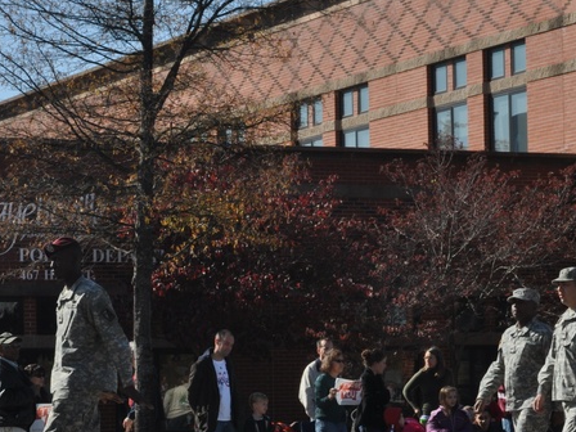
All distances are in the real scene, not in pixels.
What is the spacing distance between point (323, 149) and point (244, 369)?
4326mm

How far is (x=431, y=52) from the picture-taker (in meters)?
36.0

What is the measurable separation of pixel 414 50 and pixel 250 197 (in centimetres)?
1814

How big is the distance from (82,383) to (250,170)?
443 inches

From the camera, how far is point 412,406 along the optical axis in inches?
723

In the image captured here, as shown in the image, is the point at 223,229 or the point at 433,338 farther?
the point at 433,338

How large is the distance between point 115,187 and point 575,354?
7419 mm

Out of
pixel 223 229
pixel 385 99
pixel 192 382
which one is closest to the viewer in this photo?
pixel 192 382

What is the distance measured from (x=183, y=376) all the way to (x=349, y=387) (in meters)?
12.6

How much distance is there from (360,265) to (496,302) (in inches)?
205

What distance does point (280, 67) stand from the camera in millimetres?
40483

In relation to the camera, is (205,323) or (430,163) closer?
(205,323)

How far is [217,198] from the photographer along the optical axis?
18.6 metres

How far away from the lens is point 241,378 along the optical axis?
96.0 ft

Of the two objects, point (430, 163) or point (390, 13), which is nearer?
point (430, 163)

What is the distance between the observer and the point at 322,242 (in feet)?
83.9

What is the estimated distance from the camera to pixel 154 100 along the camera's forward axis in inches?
713

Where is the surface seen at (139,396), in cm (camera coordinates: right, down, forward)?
(-101, 122, 1075)

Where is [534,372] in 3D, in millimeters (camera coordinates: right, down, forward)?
(2054, 1305, 13352)

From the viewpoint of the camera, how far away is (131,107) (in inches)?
727

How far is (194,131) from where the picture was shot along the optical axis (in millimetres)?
18371

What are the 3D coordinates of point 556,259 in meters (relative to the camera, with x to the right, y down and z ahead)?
(4.99, 0.81, 29.93)

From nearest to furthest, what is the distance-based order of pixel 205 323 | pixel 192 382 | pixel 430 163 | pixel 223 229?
pixel 192 382 → pixel 223 229 → pixel 205 323 → pixel 430 163
